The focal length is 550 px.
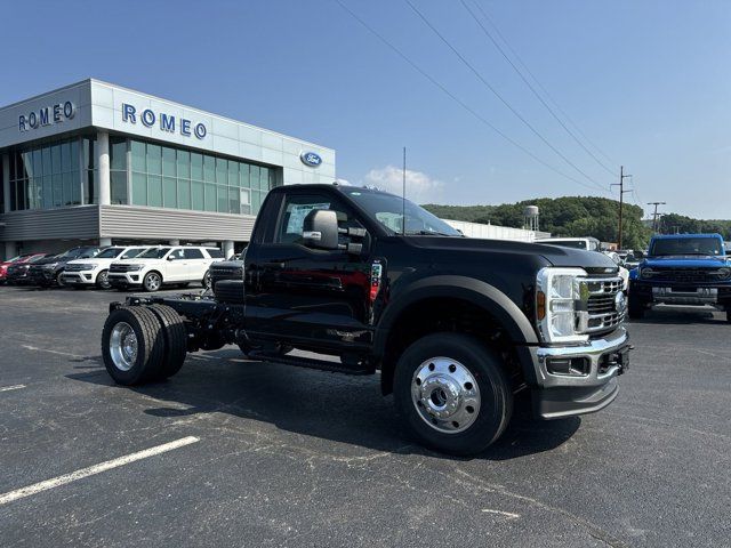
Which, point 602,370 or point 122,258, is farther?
point 122,258

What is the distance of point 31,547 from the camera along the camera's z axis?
273 cm

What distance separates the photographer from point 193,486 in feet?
11.2

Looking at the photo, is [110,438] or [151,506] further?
[110,438]

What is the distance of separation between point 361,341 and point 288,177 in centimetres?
3678

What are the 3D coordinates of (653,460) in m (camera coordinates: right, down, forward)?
(2.03, 1.31, 3.86)

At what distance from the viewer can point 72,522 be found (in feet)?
9.82

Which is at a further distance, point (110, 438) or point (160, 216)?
point (160, 216)

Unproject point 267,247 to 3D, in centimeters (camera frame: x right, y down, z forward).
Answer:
(-91, -25, 513)

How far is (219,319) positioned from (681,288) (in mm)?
9460

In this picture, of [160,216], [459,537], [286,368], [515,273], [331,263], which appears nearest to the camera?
[459,537]

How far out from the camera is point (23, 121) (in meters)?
31.2

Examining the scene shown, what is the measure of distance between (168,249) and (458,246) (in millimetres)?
19830

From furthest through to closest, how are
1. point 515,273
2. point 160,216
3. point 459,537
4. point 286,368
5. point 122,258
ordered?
1. point 160,216
2. point 122,258
3. point 286,368
4. point 515,273
5. point 459,537

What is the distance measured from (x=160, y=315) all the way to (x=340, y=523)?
386 centimetres

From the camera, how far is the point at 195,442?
13.8ft

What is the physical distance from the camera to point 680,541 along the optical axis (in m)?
2.78

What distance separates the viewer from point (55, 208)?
31.2 m

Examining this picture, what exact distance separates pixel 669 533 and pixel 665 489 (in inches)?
23.7

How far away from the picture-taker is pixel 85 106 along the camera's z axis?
90.8ft

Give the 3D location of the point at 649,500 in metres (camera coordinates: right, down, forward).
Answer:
(1.67, 1.34, 3.24)

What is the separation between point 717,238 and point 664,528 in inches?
482

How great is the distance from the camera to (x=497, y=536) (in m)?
2.85
